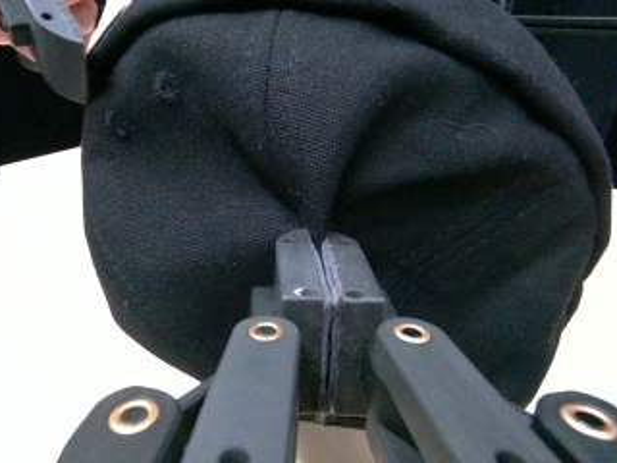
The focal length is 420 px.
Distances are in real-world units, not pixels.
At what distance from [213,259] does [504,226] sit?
7.7 cm

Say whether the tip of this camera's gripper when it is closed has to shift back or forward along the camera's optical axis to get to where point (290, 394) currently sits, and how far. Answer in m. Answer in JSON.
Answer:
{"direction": "back", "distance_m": 0.057}

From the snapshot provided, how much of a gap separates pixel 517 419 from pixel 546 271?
0.081 meters

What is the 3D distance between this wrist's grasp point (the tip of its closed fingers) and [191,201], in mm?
35

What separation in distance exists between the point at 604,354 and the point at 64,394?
0.322m

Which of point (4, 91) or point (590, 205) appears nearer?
point (590, 205)

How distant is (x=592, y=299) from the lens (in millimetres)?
304

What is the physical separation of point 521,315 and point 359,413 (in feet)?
0.218

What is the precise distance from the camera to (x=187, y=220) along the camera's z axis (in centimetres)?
11.3

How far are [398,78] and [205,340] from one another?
8.7 cm

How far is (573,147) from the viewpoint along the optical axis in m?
0.115

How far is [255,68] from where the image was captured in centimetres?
10.1

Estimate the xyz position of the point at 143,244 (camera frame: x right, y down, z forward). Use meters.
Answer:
(-0.047, 0.004, 0.116)

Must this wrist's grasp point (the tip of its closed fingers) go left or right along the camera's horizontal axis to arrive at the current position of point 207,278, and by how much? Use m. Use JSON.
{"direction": "left", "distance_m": 0.026}

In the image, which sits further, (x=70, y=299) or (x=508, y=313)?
(x=70, y=299)

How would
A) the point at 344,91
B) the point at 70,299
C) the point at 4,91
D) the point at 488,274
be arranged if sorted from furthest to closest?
the point at 4,91 → the point at 70,299 → the point at 488,274 → the point at 344,91

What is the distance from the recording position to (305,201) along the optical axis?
103 millimetres

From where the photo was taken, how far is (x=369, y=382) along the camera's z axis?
0.256 feet

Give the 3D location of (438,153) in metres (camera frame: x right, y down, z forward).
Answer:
(0.031, -0.019, 0.103)

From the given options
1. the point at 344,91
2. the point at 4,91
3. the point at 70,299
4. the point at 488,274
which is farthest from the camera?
the point at 4,91

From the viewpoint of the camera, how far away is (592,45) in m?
1.141

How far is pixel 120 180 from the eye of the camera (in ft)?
0.415

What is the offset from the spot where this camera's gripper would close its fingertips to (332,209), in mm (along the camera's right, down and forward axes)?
(7, -12, -2)

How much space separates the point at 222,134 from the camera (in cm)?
11.1

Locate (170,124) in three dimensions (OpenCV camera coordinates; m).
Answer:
(-0.040, -0.031, 0.118)

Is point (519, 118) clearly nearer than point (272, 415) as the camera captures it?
No

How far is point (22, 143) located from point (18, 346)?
1039 millimetres
